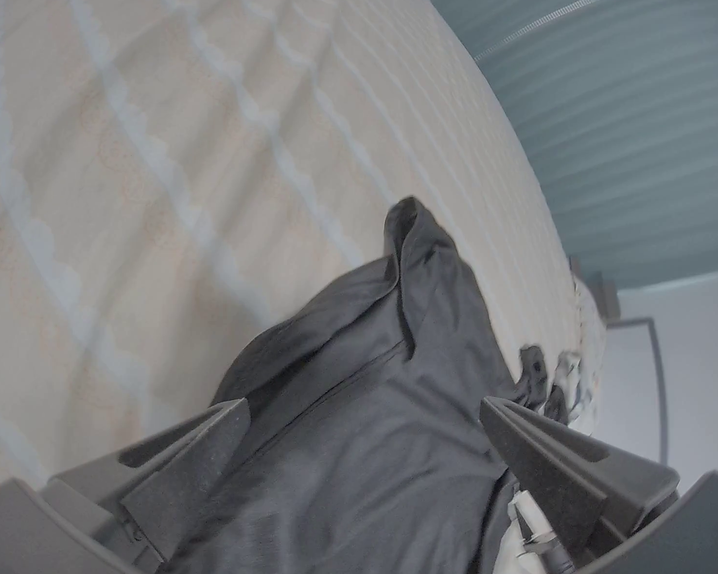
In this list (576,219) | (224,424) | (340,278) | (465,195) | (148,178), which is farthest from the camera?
(576,219)

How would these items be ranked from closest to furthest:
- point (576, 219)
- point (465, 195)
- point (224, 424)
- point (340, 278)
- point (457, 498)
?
point (224, 424) < point (340, 278) < point (457, 498) < point (465, 195) < point (576, 219)

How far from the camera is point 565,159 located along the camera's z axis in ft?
3.317

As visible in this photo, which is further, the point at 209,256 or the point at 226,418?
the point at 209,256

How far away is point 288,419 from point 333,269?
96 millimetres

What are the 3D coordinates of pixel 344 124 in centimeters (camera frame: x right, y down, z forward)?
(-1.3, -14.2, 19.6)

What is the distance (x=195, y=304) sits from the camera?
11.0cm

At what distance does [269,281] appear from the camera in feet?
0.449

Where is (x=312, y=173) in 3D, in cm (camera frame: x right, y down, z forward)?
(-3.3, -7.9, 16.6)

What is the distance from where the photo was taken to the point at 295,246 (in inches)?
5.95

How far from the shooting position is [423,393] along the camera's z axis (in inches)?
8.01

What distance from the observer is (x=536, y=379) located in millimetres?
378

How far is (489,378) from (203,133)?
0.364 meters

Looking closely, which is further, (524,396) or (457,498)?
(524,396)

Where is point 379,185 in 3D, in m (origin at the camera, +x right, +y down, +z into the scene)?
(0.018, -0.089, 0.211)

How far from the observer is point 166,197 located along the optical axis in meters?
0.106

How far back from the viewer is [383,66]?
0.857 feet

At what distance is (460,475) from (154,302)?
313 millimetres

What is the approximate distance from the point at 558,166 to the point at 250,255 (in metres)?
1.604

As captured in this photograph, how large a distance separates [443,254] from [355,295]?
0.118m

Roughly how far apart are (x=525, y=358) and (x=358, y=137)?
0.422 metres

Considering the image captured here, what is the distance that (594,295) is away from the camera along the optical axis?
4.230 feet
